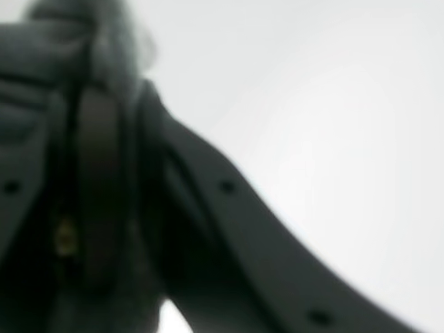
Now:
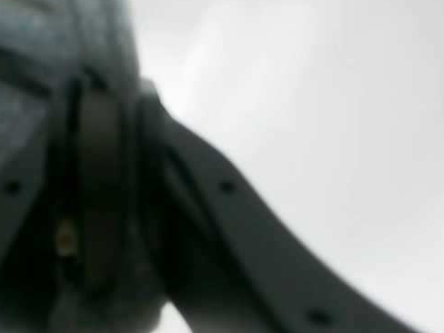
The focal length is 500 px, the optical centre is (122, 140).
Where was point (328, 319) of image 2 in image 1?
on the gripper
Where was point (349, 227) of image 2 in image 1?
hidden
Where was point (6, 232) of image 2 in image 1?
on the gripper
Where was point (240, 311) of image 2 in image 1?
on the gripper
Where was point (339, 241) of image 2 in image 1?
hidden
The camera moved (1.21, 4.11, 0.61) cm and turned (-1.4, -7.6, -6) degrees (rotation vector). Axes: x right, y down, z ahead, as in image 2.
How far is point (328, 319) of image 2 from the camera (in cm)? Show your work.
In image 1: it moves with the camera, so can't triangulate
Depth ≈ 5.8 cm
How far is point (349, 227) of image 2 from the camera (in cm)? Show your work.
In image 1: hidden, so can't triangulate
Depth ≈ 33.6 cm
